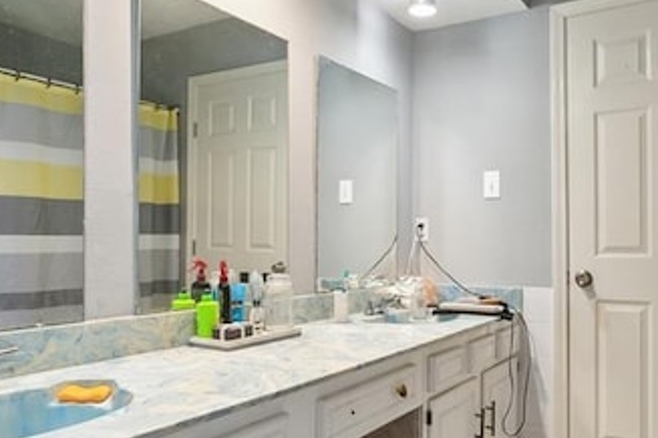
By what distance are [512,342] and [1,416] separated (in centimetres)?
192

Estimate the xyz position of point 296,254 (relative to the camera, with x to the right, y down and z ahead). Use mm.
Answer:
(-111, 137, 2167)

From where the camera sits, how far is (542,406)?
2.45 m

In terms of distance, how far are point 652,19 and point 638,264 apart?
1015 millimetres

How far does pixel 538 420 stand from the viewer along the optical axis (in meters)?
2.45

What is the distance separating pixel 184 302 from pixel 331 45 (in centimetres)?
122

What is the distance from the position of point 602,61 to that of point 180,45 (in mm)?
1736

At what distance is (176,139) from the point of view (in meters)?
1.75

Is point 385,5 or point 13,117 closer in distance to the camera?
point 13,117

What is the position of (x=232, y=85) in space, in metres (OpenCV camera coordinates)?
(-0.30, -0.43, 1.94)

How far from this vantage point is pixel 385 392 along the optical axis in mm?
1546

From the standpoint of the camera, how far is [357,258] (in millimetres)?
2461

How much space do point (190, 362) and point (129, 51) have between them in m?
0.85

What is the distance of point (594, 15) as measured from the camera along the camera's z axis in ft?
7.96

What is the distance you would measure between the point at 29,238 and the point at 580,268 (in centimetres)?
206

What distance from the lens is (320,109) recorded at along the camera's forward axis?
2308mm

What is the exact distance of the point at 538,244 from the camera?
2505 mm

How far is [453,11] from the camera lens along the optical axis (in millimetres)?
2647

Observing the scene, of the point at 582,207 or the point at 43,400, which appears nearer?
the point at 43,400

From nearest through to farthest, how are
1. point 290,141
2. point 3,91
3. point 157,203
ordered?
point 3,91, point 157,203, point 290,141

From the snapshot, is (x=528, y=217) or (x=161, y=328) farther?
(x=528, y=217)

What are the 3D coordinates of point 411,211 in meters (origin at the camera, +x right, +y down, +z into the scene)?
(0.42, -0.03, 2.83)

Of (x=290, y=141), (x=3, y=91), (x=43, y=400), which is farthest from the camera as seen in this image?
(x=290, y=141)
